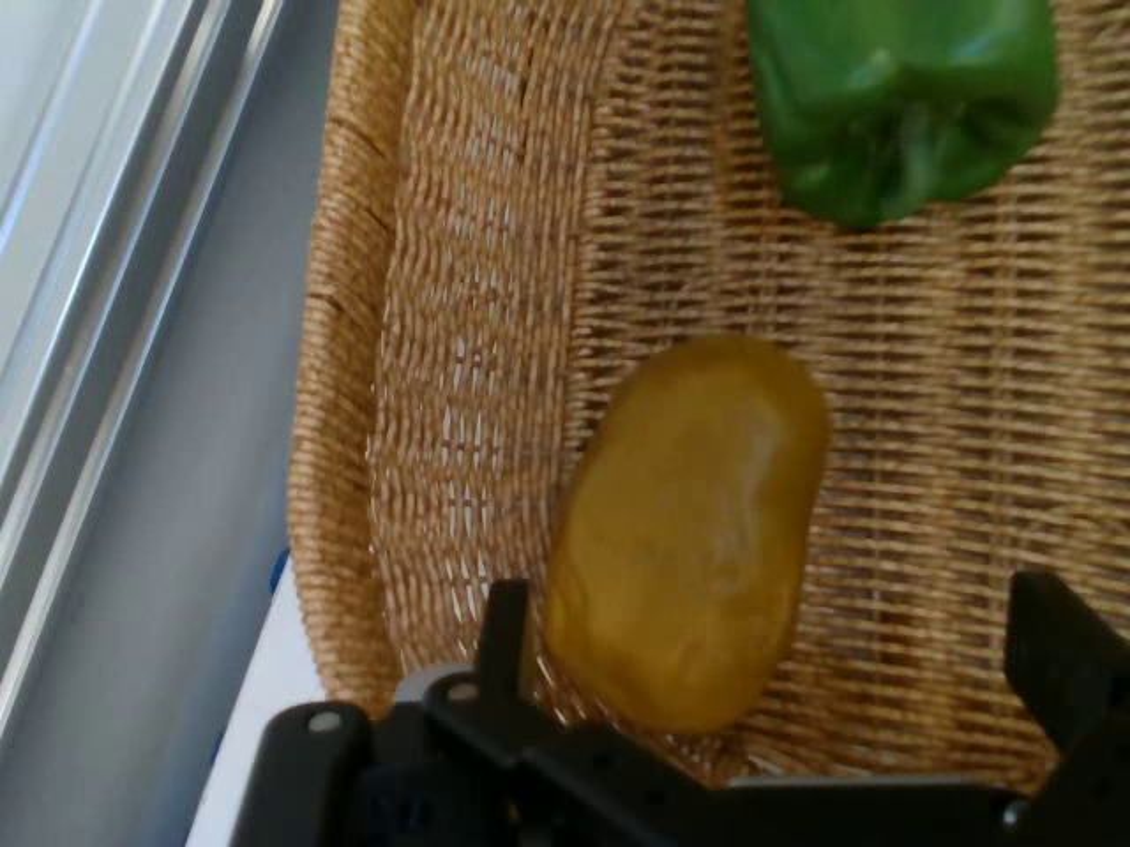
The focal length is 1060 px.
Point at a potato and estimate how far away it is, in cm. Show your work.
Position in the image: (691, 528)
Opposite edges: (646, 731), (719, 336)
Apparent span = √((719 - 646)² + (731 - 336)²) = 402 px
True span ≈ 9.1 cm
Depth = focal length · true span / apparent span = 1060 · 9.1 / 402 = 24.0 cm
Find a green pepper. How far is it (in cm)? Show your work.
Position in the image: (901, 89)
Opposite edges: (760, 114), (1051, 114)
Apparent span = 1051 - 760 = 291 px
True span ≈ 6.4 cm
Depth = focal length · true span / apparent span = 1060 · 6.4 / 291 = 23.3 cm
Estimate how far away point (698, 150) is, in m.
0.30
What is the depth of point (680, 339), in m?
0.29
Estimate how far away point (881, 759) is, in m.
0.26
